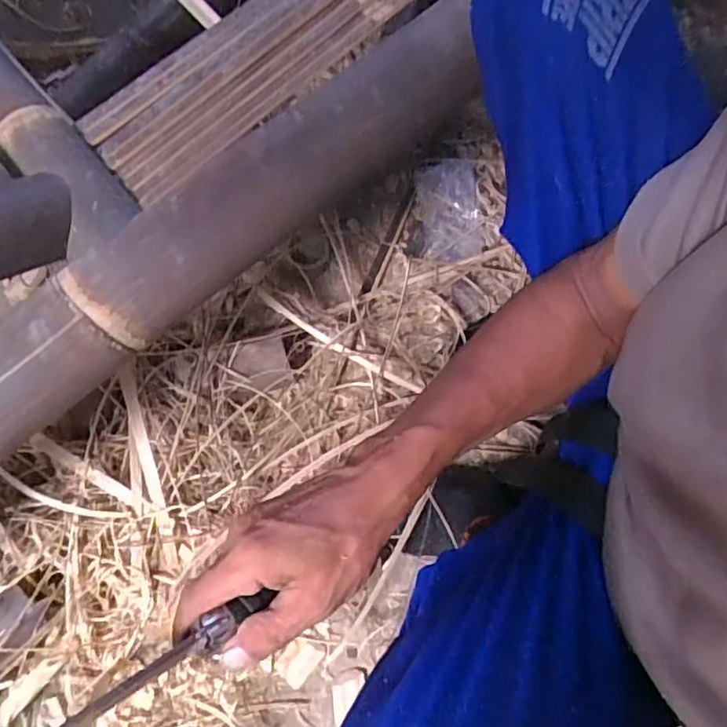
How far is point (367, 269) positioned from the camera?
86.1 cm

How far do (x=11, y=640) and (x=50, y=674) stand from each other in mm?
77

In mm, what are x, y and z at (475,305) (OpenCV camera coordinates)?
(152, -79, 821)

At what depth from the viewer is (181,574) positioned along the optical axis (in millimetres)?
696

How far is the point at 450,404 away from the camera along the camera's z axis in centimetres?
38.5

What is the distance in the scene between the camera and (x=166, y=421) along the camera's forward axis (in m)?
0.721

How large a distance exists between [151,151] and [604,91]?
0.348m

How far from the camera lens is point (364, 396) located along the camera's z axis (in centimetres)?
79.6

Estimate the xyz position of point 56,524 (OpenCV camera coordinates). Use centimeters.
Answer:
(-35.9, 18.9, 70.7)

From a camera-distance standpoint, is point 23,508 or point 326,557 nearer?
point 326,557

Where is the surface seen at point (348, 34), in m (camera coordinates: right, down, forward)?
(-0.012, -0.280, 0.514)

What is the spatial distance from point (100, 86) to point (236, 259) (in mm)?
499

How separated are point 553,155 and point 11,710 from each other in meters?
0.807

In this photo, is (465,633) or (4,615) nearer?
(465,633)

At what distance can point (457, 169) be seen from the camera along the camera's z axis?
2.807 ft

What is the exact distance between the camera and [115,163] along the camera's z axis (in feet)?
1.620

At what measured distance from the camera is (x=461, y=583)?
1.468 feet

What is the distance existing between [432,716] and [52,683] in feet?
1.850

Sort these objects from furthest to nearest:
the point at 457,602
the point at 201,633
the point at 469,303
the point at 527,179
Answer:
the point at 469,303 → the point at 527,179 → the point at 457,602 → the point at 201,633

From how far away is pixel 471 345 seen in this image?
1.378 feet

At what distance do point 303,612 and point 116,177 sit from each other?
365 mm

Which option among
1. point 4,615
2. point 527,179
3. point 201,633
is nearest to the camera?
point 201,633

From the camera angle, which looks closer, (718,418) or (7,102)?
(718,418)
